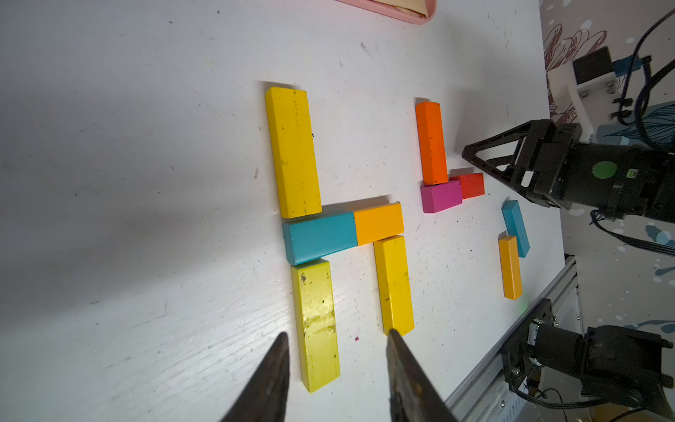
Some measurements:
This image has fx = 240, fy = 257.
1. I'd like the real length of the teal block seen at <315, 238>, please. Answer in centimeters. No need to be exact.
About 6 cm
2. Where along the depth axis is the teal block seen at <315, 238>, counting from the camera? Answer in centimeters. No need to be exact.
About 18 cm
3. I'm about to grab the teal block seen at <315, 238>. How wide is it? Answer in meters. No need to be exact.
About 0.03 m
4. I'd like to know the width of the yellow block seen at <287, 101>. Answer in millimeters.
About 31 mm
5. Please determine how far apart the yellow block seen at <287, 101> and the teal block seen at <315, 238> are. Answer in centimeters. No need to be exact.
About 10 cm
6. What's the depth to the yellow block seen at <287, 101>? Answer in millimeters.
About 176 mm
